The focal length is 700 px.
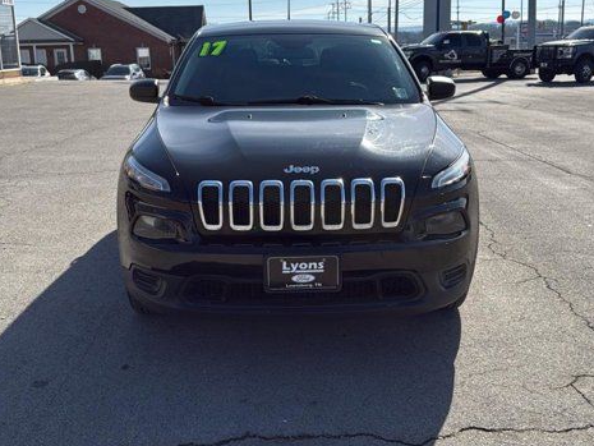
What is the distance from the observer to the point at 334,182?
3.24 metres

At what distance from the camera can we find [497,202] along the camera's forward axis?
6946 mm

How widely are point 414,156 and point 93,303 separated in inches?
87.3

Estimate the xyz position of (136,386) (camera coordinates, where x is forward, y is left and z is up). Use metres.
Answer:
(3.38, 0.77, -0.78)

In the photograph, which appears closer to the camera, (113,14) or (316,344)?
(316,344)

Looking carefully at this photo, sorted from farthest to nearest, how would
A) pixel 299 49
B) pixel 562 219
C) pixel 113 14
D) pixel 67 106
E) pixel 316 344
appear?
1. pixel 113 14
2. pixel 67 106
3. pixel 562 219
4. pixel 299 49
5. pixel 316 344

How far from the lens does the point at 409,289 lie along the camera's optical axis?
3394 millimetres

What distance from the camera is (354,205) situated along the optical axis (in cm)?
323

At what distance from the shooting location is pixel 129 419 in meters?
3.08

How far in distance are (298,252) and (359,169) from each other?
494 millimetres

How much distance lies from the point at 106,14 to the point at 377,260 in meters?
55.9

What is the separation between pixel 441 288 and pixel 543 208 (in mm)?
3687

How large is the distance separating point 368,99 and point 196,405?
233 centimetres

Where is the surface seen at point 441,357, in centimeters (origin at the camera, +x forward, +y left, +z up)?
(364, -74, -69)

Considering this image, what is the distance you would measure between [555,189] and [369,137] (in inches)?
179

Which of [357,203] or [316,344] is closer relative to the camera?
[357,203]

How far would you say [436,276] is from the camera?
3.38 m

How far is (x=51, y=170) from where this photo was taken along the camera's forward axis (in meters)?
8.88

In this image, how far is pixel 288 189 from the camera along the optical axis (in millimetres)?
3222

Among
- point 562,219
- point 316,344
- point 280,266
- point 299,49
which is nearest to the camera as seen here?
point 280,266

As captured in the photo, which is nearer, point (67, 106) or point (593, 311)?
point (593, 311)

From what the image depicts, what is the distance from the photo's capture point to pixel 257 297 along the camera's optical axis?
331 centimetres

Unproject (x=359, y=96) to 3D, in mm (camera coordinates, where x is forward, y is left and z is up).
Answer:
(4598, -412, 832)
